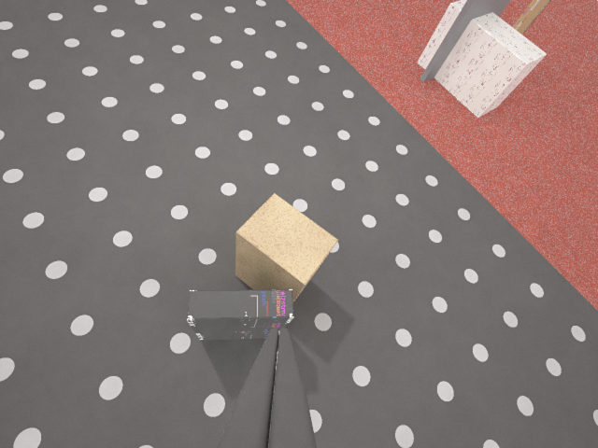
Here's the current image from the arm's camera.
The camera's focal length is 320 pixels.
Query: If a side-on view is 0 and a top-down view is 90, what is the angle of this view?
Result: 61 degrees
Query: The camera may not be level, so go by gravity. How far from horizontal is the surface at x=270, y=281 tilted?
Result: 90 degrees
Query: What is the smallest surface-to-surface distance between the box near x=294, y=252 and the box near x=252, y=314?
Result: 0.007 m
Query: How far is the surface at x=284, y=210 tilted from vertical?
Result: 90 degrees
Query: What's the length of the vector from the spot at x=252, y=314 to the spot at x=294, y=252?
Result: 0.046 m
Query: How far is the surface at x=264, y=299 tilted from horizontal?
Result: 0 degrees
